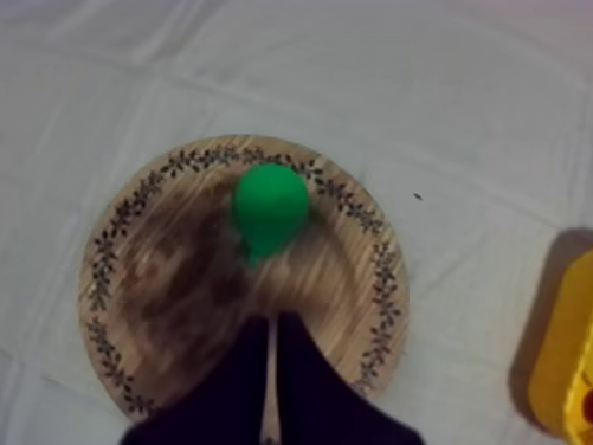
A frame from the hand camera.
- As seen in the photo, which lies farther from the camera: the point at column 244, row 223 or the point at column 44, row 24?
- the point at column 44, row 24
- Tell me how far into the scene the point at column 250, row 33 sits, measured from the camera. (Unit: cm)
- 46.8 cm
- Estimate the distance between the camera and the point at column 408, row 94. (Unit: cm)
- 46.3 cm
- What depth does the camera see the point at column 174, row 329 at? (Unit: cm)
- 40.3 cm
- What distance is the point at column 360, row 359 from the camera at? (Unit: cm)
- 39.8 cm
- Are the camera and the point at column 339, row 160 separated by more than 70 cm?
- nope
